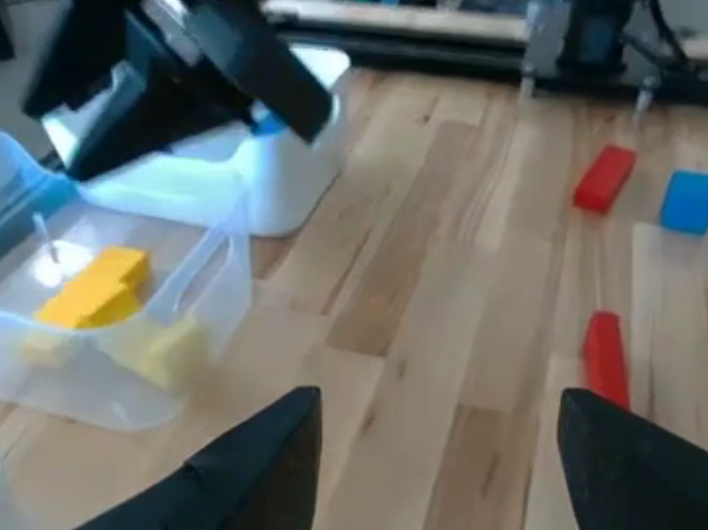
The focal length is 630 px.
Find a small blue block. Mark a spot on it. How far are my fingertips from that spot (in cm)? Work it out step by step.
Where the fingertips would meet: at (452, 420), depth ~ 11.0 cm
Small blue block: at (689, 206), depth ~ 42.7 cm
Ahead = object depth - fingertip depth = 42.7 - 11.0 = 31.7 cm
Right of the fingertips ~ 19.2 cm
Down from the fingertips ~ -9.0 cm
Total distance = sqrt(ahead**2 + right**2 + down**2) = sqrt(31.7**2 + 19.2**2 + (-9.0)**2) = 38.1 cm
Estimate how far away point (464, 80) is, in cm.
61.7
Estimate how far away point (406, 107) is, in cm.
57.4
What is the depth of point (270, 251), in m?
0.42
